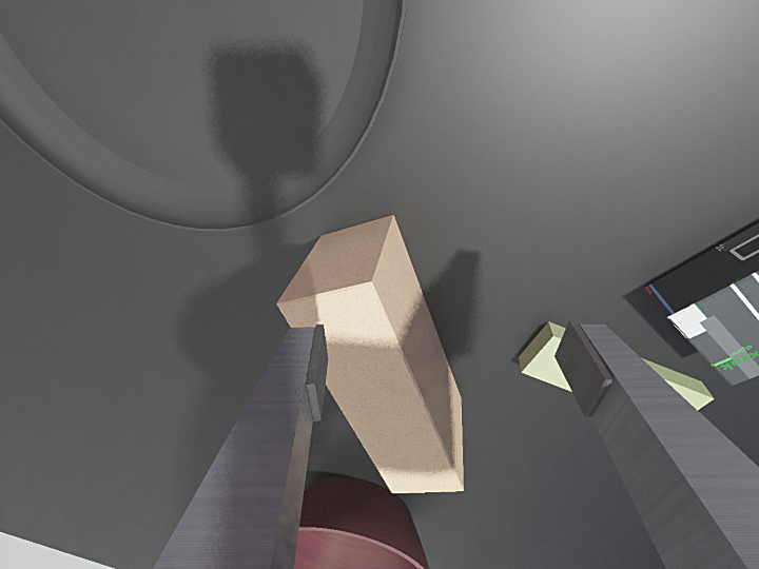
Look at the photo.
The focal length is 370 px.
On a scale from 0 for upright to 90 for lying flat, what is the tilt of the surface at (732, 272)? About 0 degrees.
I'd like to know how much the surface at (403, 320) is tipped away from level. About 90 degrees.
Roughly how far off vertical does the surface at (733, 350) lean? About 90 degrees.
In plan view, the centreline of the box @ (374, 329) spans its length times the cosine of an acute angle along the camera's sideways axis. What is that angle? About 69 degrees.
